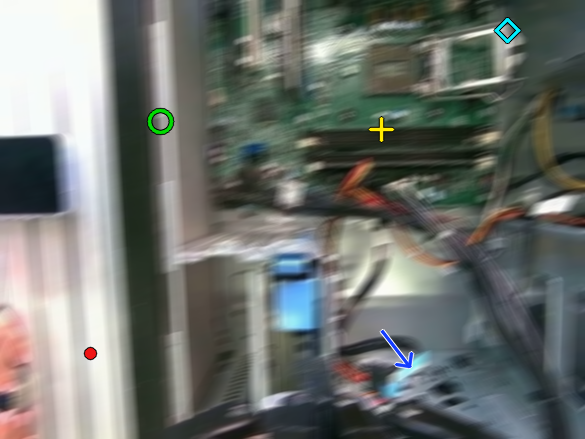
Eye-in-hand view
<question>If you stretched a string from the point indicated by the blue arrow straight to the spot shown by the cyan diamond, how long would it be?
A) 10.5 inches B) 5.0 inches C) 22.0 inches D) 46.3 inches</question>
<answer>A</answer>
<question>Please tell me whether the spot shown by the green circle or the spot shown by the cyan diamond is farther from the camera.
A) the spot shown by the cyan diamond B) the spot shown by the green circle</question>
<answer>A</answer>
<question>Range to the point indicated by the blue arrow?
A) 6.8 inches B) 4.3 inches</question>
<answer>A</answer>
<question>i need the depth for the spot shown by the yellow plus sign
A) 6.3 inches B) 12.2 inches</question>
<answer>B</answer>
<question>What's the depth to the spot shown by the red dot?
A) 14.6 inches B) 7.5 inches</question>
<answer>A</answer>
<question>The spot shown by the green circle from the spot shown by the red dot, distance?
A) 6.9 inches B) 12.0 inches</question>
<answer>B</answer>
